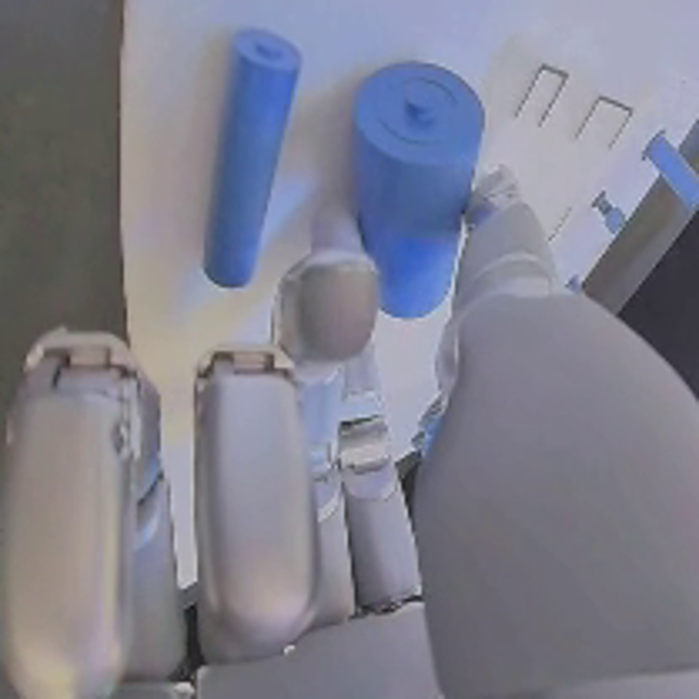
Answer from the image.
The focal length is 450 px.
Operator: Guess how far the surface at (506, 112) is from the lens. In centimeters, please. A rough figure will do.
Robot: around 14 cm
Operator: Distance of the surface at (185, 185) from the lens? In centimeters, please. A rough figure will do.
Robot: around 10 cm
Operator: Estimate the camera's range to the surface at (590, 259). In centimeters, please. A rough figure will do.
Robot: around 34 cm
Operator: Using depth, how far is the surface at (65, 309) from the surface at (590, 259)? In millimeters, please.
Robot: around 362 mm
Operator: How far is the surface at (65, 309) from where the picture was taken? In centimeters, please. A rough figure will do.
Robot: around 11 cm
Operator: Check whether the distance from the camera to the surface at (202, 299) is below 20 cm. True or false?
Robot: true
